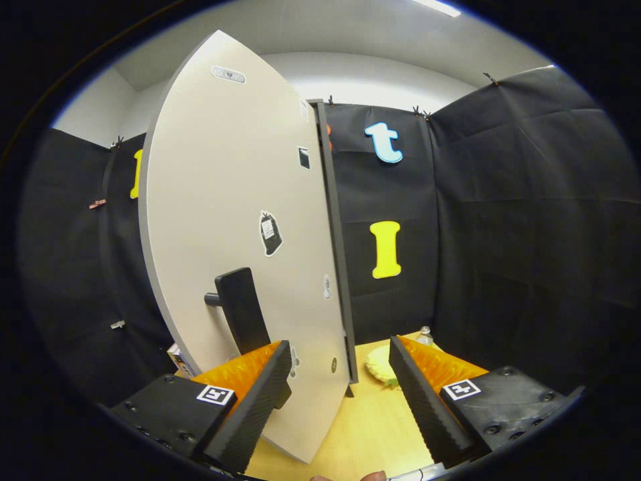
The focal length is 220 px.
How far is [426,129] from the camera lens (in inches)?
38.99

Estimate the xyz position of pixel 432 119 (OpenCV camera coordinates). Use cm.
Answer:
(60.9, -79.4, 93.7)

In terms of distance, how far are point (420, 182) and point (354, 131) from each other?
1.495ft

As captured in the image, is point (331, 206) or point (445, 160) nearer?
point (331, 206)

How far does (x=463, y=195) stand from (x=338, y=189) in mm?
601

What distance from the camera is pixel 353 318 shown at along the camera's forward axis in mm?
1049

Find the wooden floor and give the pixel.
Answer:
(364, 427)

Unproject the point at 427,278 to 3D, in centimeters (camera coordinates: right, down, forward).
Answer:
(57.2, 23.3, 105.6)

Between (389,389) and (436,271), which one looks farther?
(436,271)

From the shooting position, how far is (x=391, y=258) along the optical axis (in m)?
1.038

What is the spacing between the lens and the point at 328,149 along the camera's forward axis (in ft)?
1.361

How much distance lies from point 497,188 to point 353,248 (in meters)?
0.735

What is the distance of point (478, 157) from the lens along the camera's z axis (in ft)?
2.355

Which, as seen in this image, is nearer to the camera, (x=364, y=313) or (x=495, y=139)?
(x=495, y=139)

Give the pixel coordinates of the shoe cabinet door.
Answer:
(224, 220)

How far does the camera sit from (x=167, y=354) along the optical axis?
2.608 ft

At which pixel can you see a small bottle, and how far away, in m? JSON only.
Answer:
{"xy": [424, 333], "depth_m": 0.609}

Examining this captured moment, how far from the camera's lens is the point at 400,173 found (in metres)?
1.008

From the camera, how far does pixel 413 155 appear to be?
1003mm

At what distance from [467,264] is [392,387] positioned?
2.364 ft
